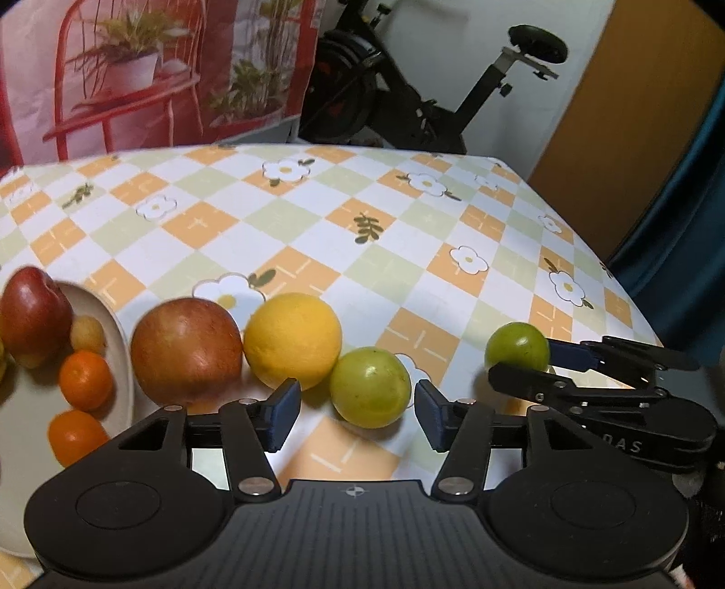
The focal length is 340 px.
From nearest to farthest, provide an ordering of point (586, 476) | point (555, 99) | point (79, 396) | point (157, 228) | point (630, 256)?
1. point (586, 476)
2. point (79, 396)
3. point (157, 228)
4. point (630, 256)
5. point (555, 99)

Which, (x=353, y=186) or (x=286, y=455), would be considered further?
(x=353, y=186)

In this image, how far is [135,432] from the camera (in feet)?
0.244

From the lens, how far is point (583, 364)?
0.628 ft

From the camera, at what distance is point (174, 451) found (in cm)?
6.9

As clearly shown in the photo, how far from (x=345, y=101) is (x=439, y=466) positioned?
1324 mm

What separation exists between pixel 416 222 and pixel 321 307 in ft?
0.652

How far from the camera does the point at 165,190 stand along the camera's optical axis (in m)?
0.300

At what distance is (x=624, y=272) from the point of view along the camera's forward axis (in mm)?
710

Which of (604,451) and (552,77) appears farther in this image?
(552,77)

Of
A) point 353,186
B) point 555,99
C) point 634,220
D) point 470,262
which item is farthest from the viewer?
point 555,99

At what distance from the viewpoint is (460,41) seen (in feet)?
3.297

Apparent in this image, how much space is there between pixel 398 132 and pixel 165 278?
3.872 feet

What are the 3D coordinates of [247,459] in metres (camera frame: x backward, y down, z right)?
(-0.069, 0.035, -0.025)

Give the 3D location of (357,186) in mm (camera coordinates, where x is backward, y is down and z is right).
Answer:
(-369, -136, 1)

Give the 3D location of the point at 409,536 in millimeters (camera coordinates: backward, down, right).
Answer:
(-47, 39, 9)

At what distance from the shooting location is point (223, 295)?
0.237 meters

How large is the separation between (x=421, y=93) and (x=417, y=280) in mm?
1314

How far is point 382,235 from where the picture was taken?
1.048 ft

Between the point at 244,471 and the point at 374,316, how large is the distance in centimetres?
19.7

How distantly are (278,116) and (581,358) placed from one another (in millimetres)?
1234

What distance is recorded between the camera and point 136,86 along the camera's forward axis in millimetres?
540

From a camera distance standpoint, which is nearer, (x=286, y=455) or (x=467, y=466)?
(x=467, y=466)
